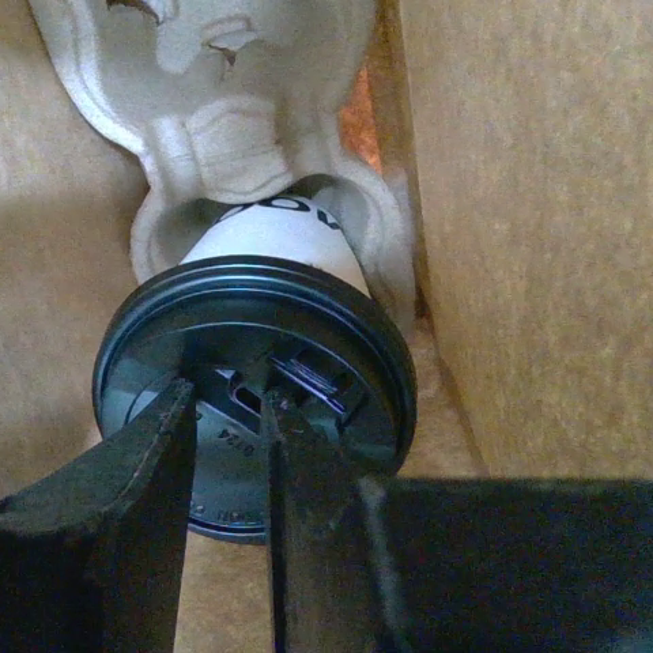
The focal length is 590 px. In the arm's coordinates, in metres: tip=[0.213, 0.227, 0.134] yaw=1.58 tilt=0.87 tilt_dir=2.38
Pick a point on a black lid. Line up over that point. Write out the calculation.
Black lid: pixel (332, 340)
Going straight down, the gripper lands at: (226, 393)
Error right in the image: about 0.021 m
Error up in the image: about 0.014 m
Image right, in the arm's axes = (cos(yaw), sin(yaw)) = (cos(1.58), sin(1.58)) = (-0.009, 1.000)
Image up, in the arm's axes = (-sin(yaw), cos(yaw)) = (-1.000, -0.009)
Move = error right * image right + error up * image up = 0.021 * (-0.009, 1.000) + 0.014 * (-1.000, -0.009) = (-0.014, 0.021) m
New position = tip + move = (0.213, 0.227) + (-0.014, 0.021) = (0.199, 0.248) m
Distance to move = sqrt((-0.014)^2 + 0.021^2) = 0.025 m
Lined up before moving (within 0.02 m)? 0.025 >= 0.02, so no
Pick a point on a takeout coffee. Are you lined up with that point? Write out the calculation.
Takeout coffee: pixel (264, 238)
Going straight down, the gripper lands at: (226, 393)
Error right in the image: about 0.036 m
Error up in the image: about 0.034 m
Image right, in the arm's axes = (cos(yaw), sin(yaw)) = (cos(1.58), sin(1.58)) = (-0.009, 1.000)
Image up, in the arm's axes = (-sin(yaw), cos(yaw)) = (-1.000, -0.009)
Move = error right * image right + error up * image up = 0.036 * (-0.009, 1.000) + 0.034 * (-1.000, -0.009) = (-0.034, 0.036) m
New position = tip + move = (0.213, 0.227) + (-0.034, 0.036) = (0.179, 0.263) m
Distance to move = sqrt((-0.034)^2 + 0.036^2) = 0.050 m
Lined up (within 0.02 m)? 0.050 >= 0.02, so no
